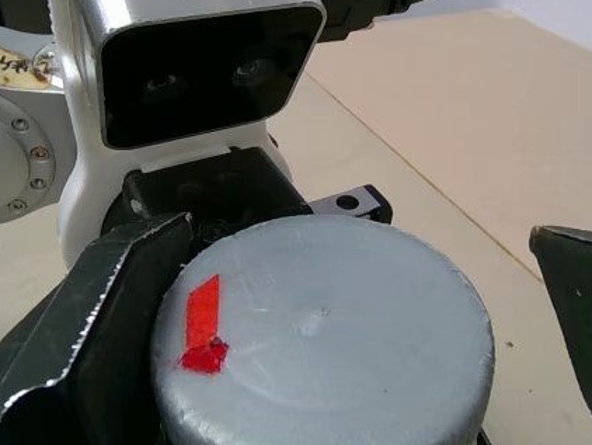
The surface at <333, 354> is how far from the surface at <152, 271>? Approximately 0.027 m.
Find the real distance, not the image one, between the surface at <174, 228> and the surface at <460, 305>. I get 0.045 m.
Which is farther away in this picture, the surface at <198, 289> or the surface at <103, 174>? The surface at <103, 174> is the more distant one.
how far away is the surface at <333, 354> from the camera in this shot Approximately 0.077 m.
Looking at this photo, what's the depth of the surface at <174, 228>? That's 0.087 m.
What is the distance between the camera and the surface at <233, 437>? Its depth is about 0.069 m.
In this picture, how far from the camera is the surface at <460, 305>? It's 0.083 m away.
